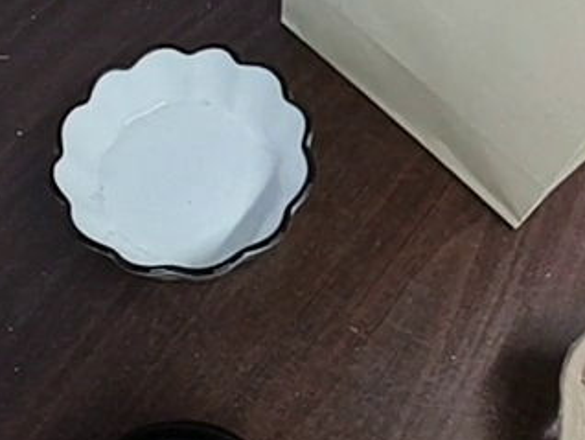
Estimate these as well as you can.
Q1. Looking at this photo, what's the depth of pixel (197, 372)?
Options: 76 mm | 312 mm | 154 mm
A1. 312 mm

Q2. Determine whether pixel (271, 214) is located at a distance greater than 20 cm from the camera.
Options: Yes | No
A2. Yes

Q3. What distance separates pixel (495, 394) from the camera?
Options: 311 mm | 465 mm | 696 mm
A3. 311 mm

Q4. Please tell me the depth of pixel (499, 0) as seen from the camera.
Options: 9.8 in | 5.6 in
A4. 9.8 in

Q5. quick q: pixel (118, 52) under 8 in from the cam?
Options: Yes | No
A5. No

